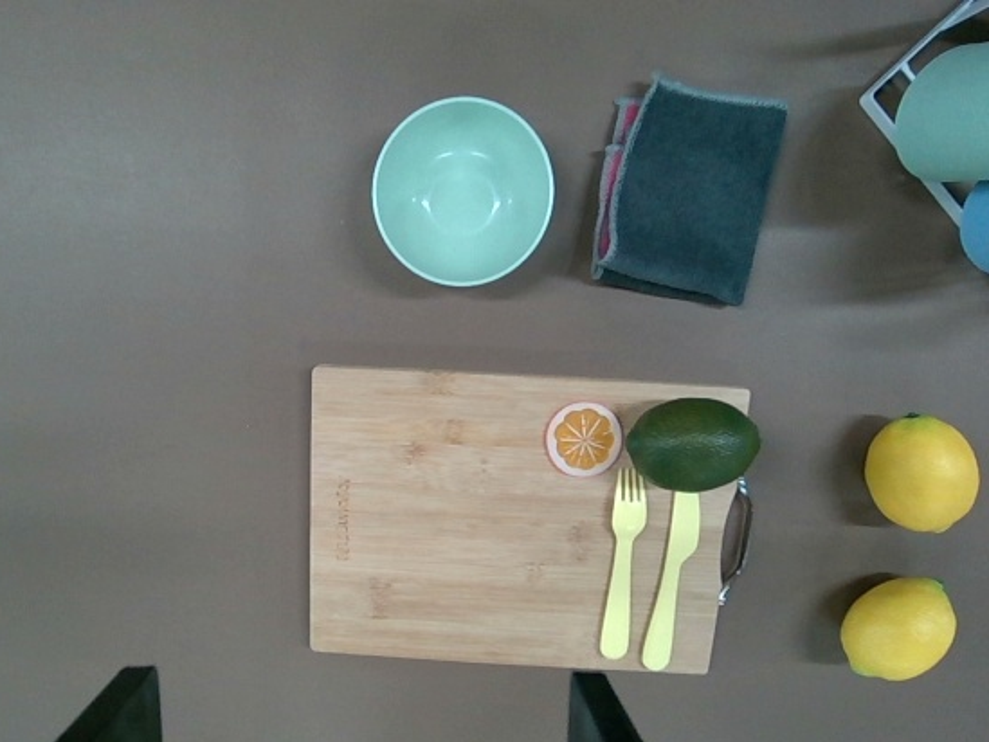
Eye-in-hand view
[request] how far sideways is the cutting board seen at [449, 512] from the tool tip
[reply] 40 mm right
[request] Tell me whether the jaws would still fall short of the cutting board once pushed 600 mm along their axis. Return a boolean.
[reply] False
